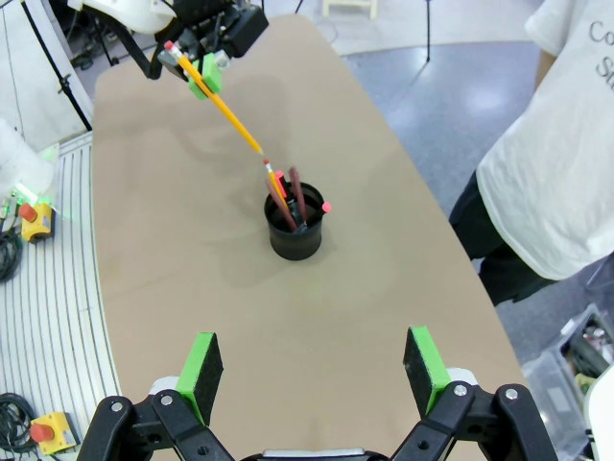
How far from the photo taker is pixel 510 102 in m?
2.029

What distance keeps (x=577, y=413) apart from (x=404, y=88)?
205.7 centimetres

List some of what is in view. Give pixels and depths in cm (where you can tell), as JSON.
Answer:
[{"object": "held pen", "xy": [220, 103]}, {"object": "pen holder", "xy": [295, 230], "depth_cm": 49.6}]

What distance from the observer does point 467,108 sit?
6.483 ft

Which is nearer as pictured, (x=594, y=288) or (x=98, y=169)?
(x=98, y=169)

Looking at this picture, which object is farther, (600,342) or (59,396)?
(600,342)

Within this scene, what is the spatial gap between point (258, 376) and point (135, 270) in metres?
0.268

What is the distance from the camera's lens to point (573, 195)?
0.470 m

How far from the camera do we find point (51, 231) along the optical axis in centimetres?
70.5

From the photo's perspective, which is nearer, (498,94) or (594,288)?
(594,288)

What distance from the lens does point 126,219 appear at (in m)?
0.571

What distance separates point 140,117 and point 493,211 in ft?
2.630

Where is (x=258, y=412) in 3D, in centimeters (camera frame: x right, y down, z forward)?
(-6.8, 24.1, 44.7)

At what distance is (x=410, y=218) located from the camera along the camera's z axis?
1.880 feet

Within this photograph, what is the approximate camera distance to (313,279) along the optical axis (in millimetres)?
529

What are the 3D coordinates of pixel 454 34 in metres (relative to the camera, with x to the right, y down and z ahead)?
(1.215, -1.701, 2.344)

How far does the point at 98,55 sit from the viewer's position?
2.207 meters

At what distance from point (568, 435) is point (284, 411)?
5.063 ft
